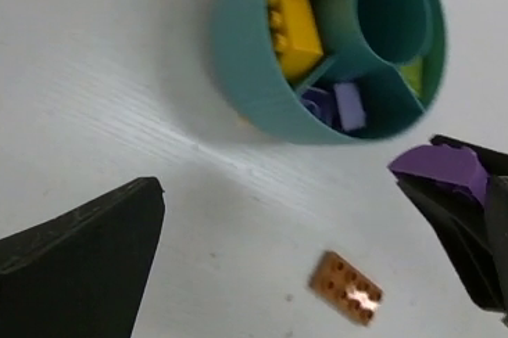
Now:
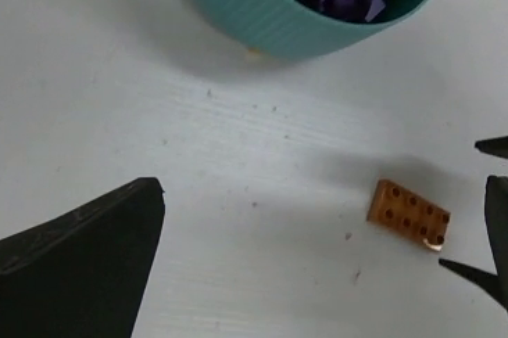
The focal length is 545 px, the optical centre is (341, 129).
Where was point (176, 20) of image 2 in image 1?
[183, 74]
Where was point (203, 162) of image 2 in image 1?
[176, 209]
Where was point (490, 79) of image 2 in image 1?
hidden
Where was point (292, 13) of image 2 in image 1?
[291, 105]
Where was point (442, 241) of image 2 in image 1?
[371, 317]
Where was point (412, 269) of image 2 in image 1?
[338, 337]
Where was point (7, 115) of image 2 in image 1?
[11, 135]
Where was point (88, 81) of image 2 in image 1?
[91, 116]
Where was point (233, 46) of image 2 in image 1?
[227, 107]
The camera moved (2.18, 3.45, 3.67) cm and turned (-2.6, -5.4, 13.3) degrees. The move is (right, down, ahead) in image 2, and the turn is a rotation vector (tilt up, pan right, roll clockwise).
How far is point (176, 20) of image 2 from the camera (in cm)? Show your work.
Match in image 1: (183, 74)
Lens distortion: small
Without the rotation = (183, 74) rotated by (2.6, 5.4, -13.3) degrees = (225, 82)
Disparity in y = 82 - 20 = 62 px
Pixels from centre = 82 - 129 = -47 px
Depth = (focal length × move down - pixels from centre × move ahead) / disparity = (545 × 3.45 - (-47) × 3.67) / 62 = (1880.25 - (-172.49)) / 62 = 2052.74 / 62 = 33.1 cm
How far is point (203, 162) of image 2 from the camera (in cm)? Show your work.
Match in image 1: (176, 209)
Lens distortion: small
Without the rotation = (176, 209) rotated by (2.6, 5.4, -13.3) degrees = (250, 211)
Disparity in y = 211 - 162 = 49 px
Pixels from centre = 211 - 129 = 82 px
Depth = (focal length × move down - pixels from centre × move ahead) / disparity = (545 × 3.45 - 82 × 3.67) / 49 = (1880.25 - 300.94) / 49 = 1579.31 / 49 = 32.2 cm
